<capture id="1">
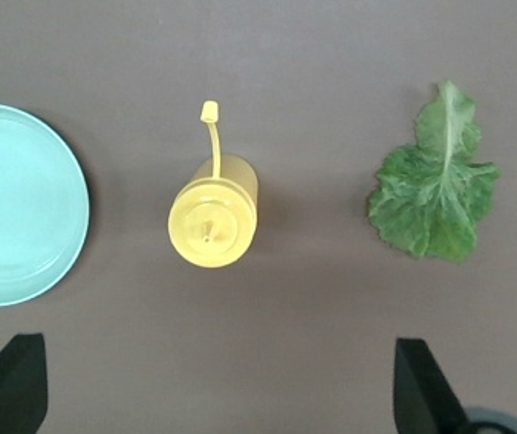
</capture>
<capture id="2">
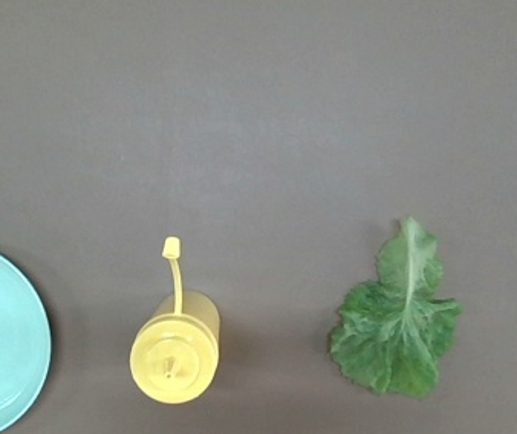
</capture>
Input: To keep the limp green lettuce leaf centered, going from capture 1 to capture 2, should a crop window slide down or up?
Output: down
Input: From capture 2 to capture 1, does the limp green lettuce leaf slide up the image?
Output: yes
